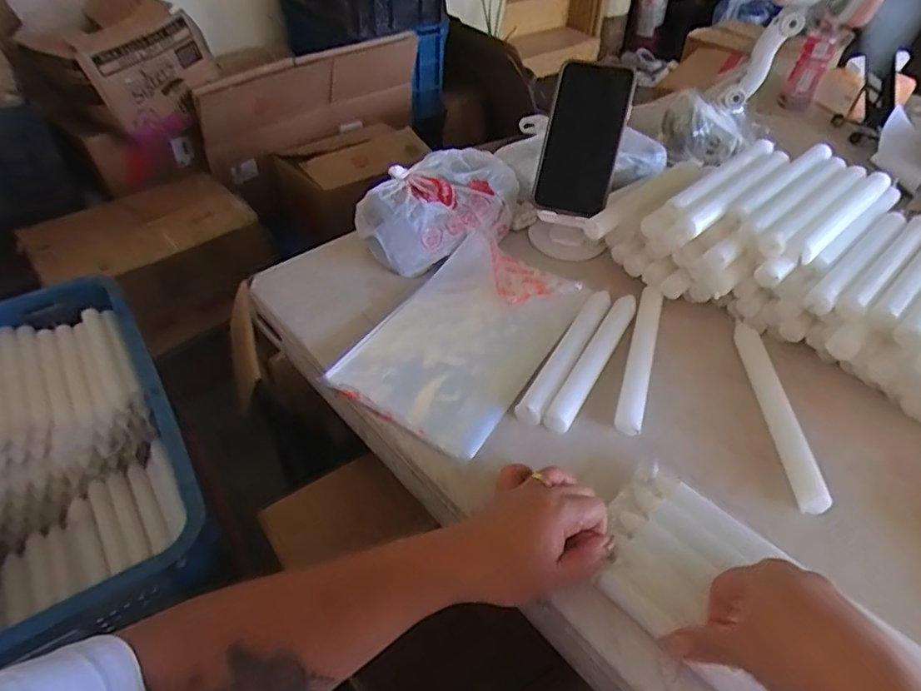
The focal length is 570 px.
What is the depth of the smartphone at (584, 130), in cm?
61.1
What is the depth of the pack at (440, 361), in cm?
54.9
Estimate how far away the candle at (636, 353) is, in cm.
53.6
